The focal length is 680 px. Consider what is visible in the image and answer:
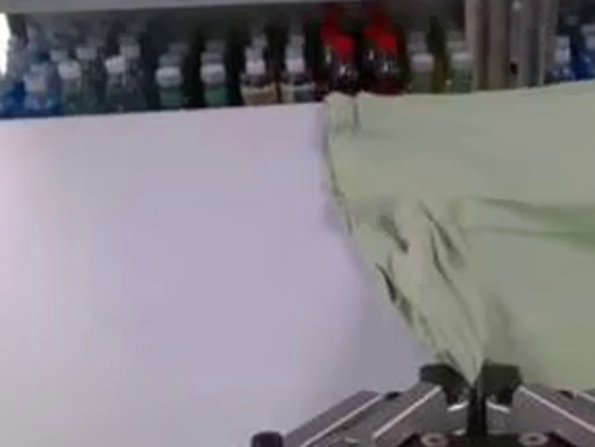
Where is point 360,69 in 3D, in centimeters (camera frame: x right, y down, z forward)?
(11.2, -26.9, 118.9)

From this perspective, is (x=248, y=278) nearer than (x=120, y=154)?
Yes

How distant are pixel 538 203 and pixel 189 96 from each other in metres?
0.989

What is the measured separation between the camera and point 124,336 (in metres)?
0.286

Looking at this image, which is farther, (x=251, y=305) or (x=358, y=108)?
(x=358, y=108)

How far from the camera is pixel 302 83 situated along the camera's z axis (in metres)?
1.171

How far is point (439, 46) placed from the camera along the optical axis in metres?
1.275

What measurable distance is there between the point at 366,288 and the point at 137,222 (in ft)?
0.418

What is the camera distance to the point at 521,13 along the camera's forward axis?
1022 millimetres

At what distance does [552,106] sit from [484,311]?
201mm

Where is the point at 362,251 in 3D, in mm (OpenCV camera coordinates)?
(31, 13, 314)

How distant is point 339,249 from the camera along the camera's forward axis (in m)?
0.319

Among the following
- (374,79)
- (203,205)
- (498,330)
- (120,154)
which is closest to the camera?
(498,330)

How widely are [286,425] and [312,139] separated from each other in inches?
8.43

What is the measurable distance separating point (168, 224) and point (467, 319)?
0.158 m

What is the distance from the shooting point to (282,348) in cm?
26.9

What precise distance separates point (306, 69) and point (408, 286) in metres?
0.948

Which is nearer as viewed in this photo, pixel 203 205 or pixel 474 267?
pixel 474 267

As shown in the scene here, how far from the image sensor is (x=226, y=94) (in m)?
1.200

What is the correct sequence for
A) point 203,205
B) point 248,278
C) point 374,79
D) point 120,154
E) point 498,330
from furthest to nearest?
point 374,79, point 120,154, point 203,205, point 248,278, point 498,330

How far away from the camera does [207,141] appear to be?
1.392 feet

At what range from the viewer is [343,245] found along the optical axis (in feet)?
1.057

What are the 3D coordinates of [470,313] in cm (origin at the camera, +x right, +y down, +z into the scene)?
(7.1, 3.7, 27.3)
